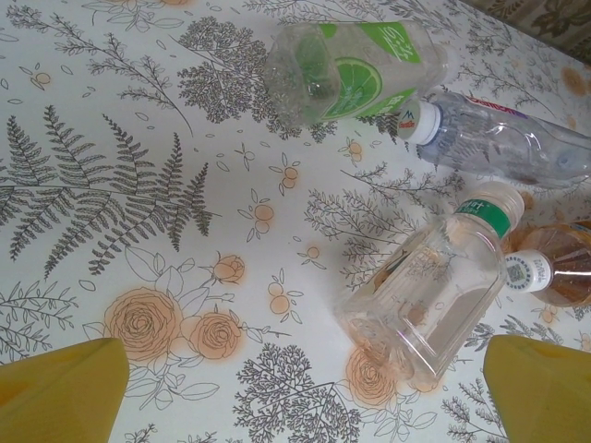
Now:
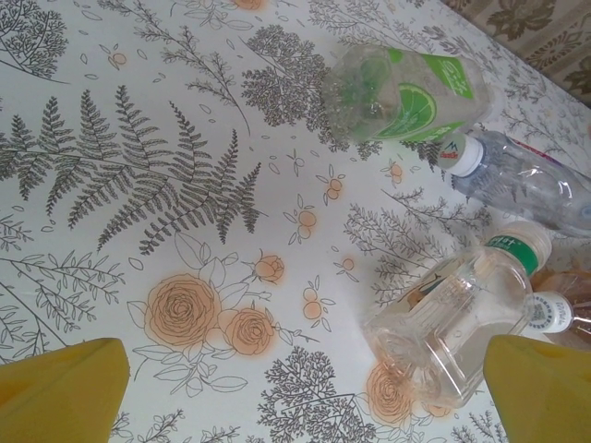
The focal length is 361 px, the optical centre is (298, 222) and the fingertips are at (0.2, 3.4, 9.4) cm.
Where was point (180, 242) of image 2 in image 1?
[131, 256]
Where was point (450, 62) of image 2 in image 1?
[391, 27]
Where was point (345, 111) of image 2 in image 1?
[290, 95]
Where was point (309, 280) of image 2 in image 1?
[273, 274]
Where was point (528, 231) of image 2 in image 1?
[498, 191]
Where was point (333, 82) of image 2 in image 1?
[273, 67]
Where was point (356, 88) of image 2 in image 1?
[294, 70]
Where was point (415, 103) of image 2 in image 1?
[356, 77]
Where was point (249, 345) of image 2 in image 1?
[217, 349]
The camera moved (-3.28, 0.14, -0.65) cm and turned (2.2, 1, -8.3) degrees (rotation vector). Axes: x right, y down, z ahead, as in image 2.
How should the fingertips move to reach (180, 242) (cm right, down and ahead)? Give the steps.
In image 1: (131, 256)
Lens distortion: small
Corrected for the turn = (131, 256) rotated by (-2.2, -1, 8.3) degrees = (119, 245)
Disparity in x = 119 - 180 = -61 px
Pixels from centre = 119 - 298 = -179 px
Depth = (focal length * move right - pixels from centre * move ahead) / disparity = (361 * (-3.28) - (-179) * (-0.65)) / (-61) = (-1184.08 - 116.35) / (-61) = -1300.43 / (-61) = 21.3 cm
Right of the camera = (x - centre x) * depth / focal length = (180 - 298) * 21.3 / 361 = -7.0 cm
Down from the camera = (y - centre y) * depth / focal length = (242 - 222) * 21.3 / 361 = 1.2 cm
Offset = (right, down, depth) - fingertips = (-7.0, 1.2, 21.3) - (0.2, 3.4, 9.4) = (-7.2, -2.2, 11.9) cm
Would closing now pinch that exact spot? no
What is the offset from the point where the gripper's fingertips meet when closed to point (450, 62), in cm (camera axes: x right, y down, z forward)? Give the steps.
In image 1: (391, 27)
Lens distortion: small
Corrected for the turn = (391, 27) rotated by (-2.2, -1, 8.3) degrees = (408, 60)
Disparity in x = 408 - 450 = -42 px
Pixels from centre = 408 - 298 = 110 px
Depth = (focal length * move right - pixels from centre * move ahead) / disparity = (361 * (-3.28) - 110 * (-0.65)) / (-42) = (-1184.08 - (-71.5)) / (-42) = -1112.58 / (-42) = 26.5 cm
Right of the camera = (x - centre x) * depth / focal length = (450 - 298) * 26.5 / 361 = 11.2 cm
Down from the camera = (y - centre y) * depth / focal length = (62 - 222) * 26.5 / 361 = -11.7 cm
Offset = (right, down, depth) - fingertips = (11.2, -11.7, 26.5) - (0.2, 3.4, 9.4) = (11.0, -15.1, 17.1) cm
Would closing now pinch that exact spot? no
